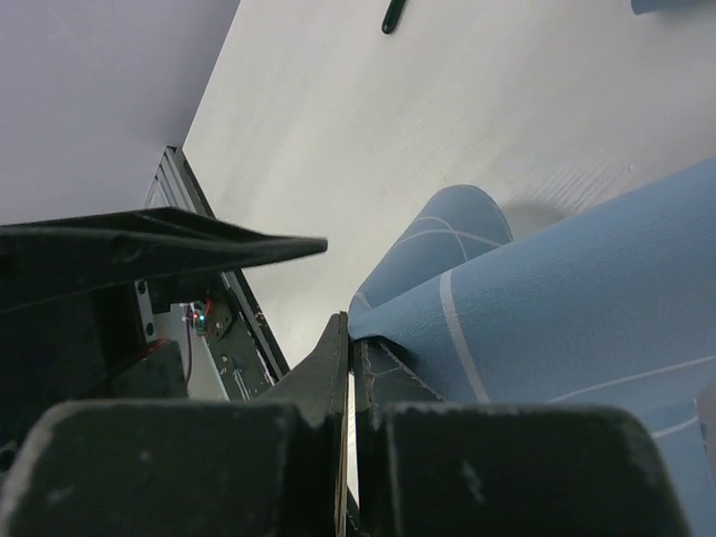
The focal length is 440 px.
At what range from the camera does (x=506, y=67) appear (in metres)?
0.371

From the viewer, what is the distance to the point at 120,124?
78.2 cm

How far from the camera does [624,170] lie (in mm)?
309

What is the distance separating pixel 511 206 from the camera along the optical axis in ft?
1.207

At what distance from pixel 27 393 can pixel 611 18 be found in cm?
40.4

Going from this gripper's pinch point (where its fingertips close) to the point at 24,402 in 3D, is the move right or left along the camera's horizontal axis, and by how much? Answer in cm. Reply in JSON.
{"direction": "left", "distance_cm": 9.6}

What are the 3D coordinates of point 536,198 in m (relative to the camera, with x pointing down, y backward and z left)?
(-0.058, -0.354, -0.145)

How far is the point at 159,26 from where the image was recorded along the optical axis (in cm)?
69.1

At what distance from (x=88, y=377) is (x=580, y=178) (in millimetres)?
336

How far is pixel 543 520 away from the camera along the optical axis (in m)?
0.029

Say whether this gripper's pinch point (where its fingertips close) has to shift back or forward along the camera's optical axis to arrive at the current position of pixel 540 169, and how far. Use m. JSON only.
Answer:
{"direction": "forward", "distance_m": 0.201}

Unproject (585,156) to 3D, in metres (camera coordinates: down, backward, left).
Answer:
(-0.086, -0.327, -0.172)

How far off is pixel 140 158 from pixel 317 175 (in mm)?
499

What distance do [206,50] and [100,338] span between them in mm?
743

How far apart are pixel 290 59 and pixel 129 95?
1.153 feet

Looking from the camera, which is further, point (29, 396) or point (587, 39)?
point (587, 39)

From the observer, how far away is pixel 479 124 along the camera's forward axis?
38.9cm

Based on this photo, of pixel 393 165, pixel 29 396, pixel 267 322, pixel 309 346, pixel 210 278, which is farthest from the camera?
pixel 210 278

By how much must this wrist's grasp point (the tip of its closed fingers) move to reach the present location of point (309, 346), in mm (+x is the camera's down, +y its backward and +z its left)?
(80, -404, 60)

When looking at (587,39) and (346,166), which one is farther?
(346,166)

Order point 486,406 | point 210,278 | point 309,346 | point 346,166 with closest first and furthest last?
point 486,406 → point 346,166 → point 309,346 → point 210,278

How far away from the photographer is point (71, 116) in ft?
2.392

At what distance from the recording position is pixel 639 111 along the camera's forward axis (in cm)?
30.3

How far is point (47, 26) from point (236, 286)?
1.504 ft

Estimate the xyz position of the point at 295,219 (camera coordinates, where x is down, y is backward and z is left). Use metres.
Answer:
(-0.066, -0.574, 0.081)

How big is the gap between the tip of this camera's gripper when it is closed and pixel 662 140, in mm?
274
